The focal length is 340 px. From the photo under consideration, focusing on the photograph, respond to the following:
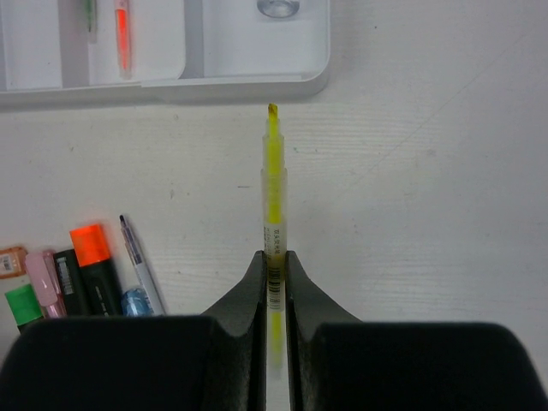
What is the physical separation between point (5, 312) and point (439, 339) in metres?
0.406

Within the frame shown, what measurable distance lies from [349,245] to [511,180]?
0.434 feet

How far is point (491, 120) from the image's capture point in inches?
9.98

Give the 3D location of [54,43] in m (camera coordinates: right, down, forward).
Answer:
(-0.194, -0.144, 0.286)

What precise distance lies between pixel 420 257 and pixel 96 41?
0.322 m

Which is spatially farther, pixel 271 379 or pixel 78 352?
pixel 271 379

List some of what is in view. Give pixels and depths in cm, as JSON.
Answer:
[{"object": "pink highlighter", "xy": [42, 274], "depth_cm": 29.5}, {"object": "white tray", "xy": [258, 84], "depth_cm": 23.7}, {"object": "thin yellow pen", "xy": [272, 180], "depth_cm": 13.2}, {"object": "green highlighter", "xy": [25, 306], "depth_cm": 29.9}]

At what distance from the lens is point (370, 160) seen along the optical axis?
10.49 inches

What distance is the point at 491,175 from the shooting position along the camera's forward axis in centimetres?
25.6

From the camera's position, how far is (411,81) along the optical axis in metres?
0.258

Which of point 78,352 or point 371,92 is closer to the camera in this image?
point 78,352

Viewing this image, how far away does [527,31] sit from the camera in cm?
24.6

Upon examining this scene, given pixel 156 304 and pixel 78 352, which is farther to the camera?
pixel 156 304

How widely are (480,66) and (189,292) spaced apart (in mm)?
296

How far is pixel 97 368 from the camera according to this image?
3.1 centimetres

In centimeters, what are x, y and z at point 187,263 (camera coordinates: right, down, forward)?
(-8.0, 4.5, 29.1)

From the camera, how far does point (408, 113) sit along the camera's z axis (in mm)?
260

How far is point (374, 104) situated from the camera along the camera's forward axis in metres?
0.263
